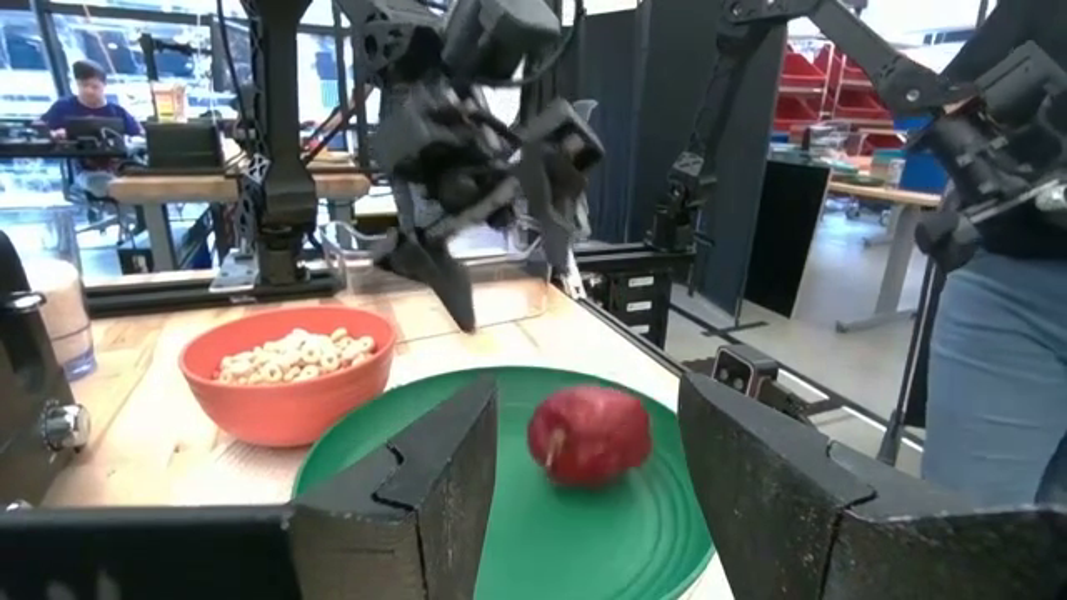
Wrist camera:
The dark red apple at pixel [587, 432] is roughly 8 centimeters across.
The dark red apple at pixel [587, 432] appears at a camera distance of 34 centimeters.
